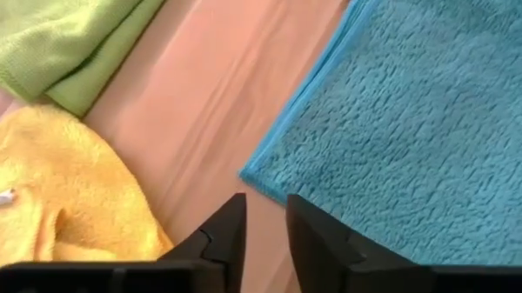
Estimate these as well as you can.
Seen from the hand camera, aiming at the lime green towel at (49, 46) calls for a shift up.
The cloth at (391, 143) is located 9.2 cm from the end effector's fingertips.
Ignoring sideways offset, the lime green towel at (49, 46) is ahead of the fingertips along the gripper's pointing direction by 8.8 cm.
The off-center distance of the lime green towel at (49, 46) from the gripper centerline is 13.2 cm left.
